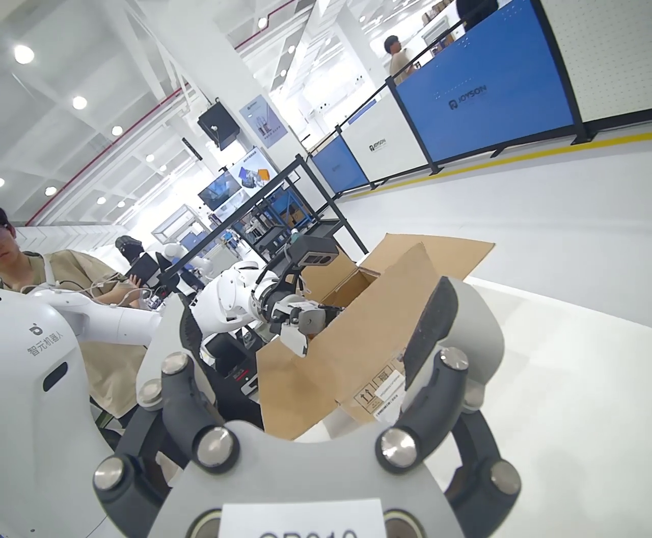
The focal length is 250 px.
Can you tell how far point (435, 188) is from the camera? It's about 265.1 cm away.
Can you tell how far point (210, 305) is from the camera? It's about 48.8 cm away.
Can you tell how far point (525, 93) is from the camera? It's about 168.3 cm away.
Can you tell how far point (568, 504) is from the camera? It's about 23.9 cm away.
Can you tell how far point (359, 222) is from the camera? It's about 348.7 cm away.
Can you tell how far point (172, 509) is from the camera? It's about 4.7 cm away.
